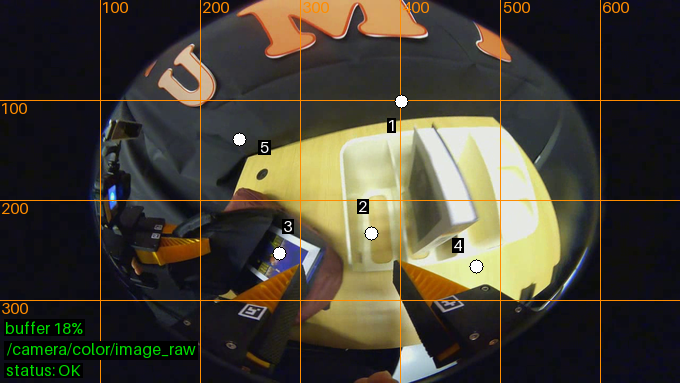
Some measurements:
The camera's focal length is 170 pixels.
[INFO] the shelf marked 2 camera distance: 37.7 cm
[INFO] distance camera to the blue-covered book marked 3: 37.2 cm
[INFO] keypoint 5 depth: 54.4 cm
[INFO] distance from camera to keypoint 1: 39.6 cm
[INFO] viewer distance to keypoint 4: 26.7 cm
